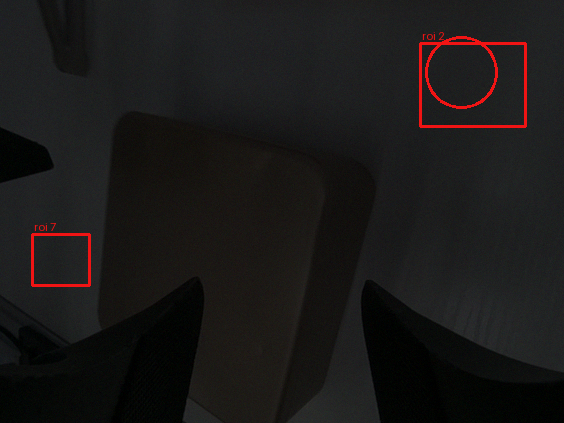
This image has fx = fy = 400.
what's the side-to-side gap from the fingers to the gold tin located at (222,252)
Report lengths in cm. Measured sideways from the fingers, the position of the gold tin located at (222,252) is 3.7 centimetres to the left.
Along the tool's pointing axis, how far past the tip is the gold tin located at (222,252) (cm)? The fingertips would draw level with the gold tin located at (222,252) after a forward move of 6.5 centimetres.
